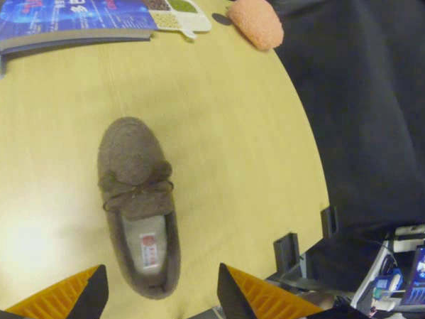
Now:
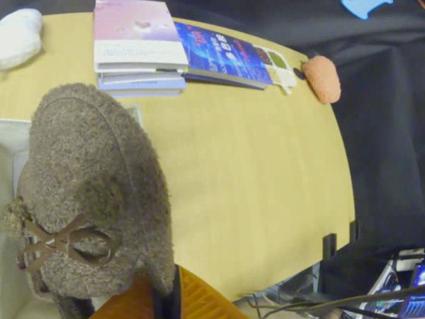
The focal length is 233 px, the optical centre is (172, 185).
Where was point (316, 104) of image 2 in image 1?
[249, 51]
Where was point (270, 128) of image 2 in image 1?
[153, 90]
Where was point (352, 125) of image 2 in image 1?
[316, 82]
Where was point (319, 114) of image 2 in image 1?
[256, 64]
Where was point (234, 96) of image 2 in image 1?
[91, 56]
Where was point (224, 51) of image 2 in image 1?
[69, 6]
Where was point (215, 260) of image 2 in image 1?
hidden
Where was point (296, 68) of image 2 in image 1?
[219, 14]
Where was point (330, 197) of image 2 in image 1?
[282, 180]
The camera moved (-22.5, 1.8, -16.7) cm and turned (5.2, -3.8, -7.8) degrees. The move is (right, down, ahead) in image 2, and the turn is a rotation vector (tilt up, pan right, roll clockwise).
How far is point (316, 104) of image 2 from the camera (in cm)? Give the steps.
Match in image 1: (249, 51)
Lens distortion: too large to triangulate
Depth: about 63.1 cm
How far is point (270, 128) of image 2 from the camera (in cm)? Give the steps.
Match in image 1: (153, 90)
Lens distortion: too large to triangulate
Depth: about 51.8 cm
